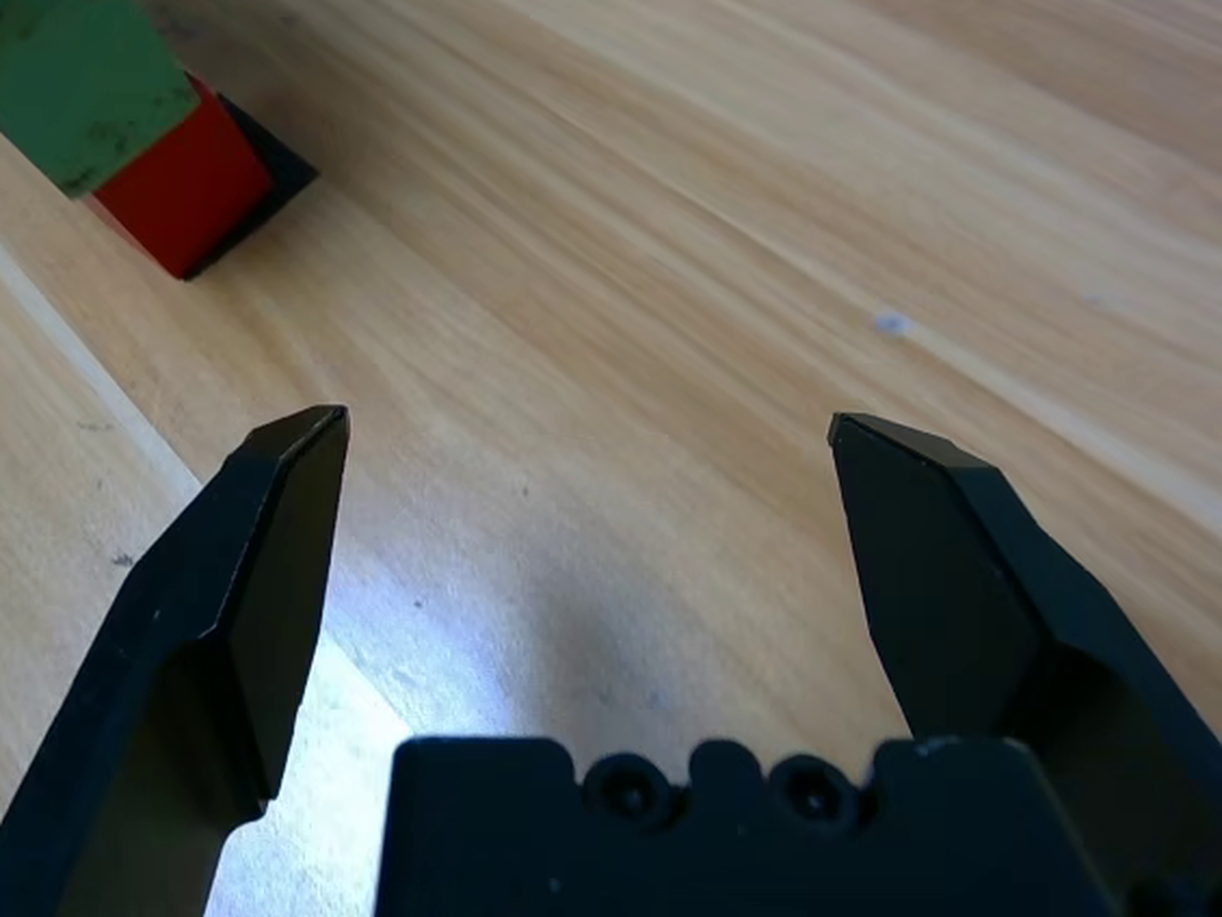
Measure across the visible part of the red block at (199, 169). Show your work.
Actual size ≈ 4.1 cm
Opposite edges: (137, 241), (238, 126)
Size in pixels = √((238 − 137)² + (241 − 126)²) = 153 px
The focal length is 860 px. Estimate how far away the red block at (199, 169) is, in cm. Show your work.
Distance = focal length × actual size ÷ size in pixels = 860 × 4.1 ÷ 153 = 23.0 cm
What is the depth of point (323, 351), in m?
0.23
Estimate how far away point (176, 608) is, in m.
0.08
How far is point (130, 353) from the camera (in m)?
0.24
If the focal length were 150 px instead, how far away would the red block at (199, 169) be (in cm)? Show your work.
Distance = focal length × actual size ÷ size in pixels = 150 × 4.1 ÷ 153 = 4.0 cm
